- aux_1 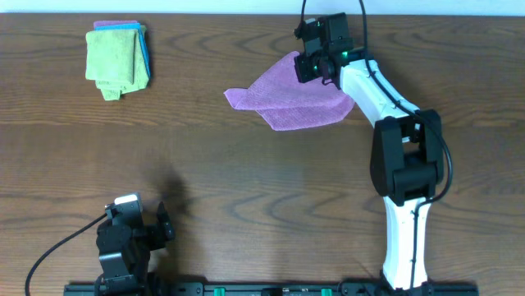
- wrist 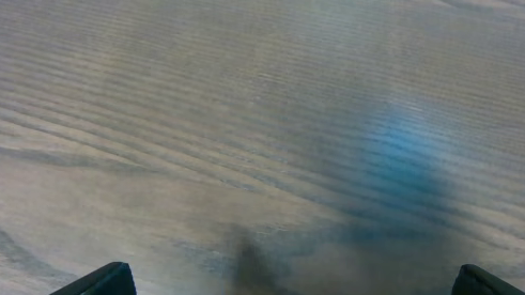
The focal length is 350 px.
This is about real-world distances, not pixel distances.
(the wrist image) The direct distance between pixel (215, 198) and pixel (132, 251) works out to 1.9 in.
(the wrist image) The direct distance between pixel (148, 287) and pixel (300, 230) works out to 3.2 in.
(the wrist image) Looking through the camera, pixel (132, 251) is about 7.1 in away.
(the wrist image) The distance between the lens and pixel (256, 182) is 7.7 in.
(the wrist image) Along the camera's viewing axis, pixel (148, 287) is 6.8 in out.
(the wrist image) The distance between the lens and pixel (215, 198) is 7.5 in.
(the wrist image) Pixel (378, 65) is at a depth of 9.0 in.
